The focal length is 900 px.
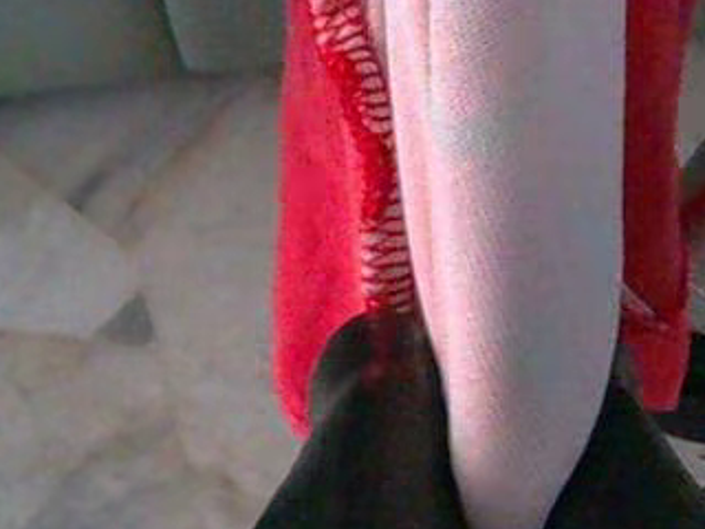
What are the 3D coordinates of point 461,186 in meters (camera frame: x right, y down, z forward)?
(0.008, -0.005, 0.061)

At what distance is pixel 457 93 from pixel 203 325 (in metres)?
0.714

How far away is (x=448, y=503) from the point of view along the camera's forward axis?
5.9 cm

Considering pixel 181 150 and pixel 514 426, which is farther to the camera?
pixel 181 150

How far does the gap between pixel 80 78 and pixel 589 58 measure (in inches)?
32.62

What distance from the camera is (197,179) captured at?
0.836 metres

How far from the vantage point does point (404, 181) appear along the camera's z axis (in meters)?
0.077

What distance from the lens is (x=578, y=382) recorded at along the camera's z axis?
61mm

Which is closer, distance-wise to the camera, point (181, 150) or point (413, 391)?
point (413, 391)

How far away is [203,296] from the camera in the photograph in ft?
2.538

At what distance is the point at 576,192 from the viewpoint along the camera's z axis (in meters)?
0.060

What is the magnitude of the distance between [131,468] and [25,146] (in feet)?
1.137

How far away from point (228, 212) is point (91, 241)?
0.124m

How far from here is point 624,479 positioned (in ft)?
0.193

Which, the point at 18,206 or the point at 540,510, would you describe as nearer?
the point at 540,510

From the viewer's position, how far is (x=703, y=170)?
1.025 ft

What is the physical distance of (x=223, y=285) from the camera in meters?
0.778

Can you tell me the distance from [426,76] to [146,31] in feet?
2.464

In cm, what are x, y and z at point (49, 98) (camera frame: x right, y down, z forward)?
(-29.3, -16.0, 88.9)

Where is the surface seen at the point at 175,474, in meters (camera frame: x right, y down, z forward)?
(-0.137, 0.166, 0.693)

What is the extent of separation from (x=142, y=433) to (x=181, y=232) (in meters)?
0.190
